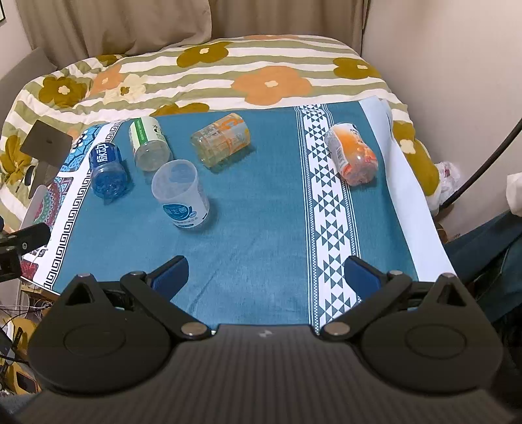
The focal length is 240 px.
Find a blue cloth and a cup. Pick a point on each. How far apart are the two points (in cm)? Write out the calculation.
Blue cloth: at (253, 271), depth ~ 28.8 cm
Cup: at (171, 189), depth ~ 28.5 cm
Gap across the image ~ 14.2 cm
Depth gap = 28.8 - 28.5 = 0.3 cm
Straight-line distance = sqrt(gap across the image**2 + depth gap**2) = sqrt(14.2**2 + 0.3**2) = 14.2 cm
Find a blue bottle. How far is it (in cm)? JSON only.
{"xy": [109, 180], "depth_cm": 32.9}
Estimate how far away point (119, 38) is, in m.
1.132
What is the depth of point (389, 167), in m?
0.317
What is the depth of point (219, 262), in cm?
29.6
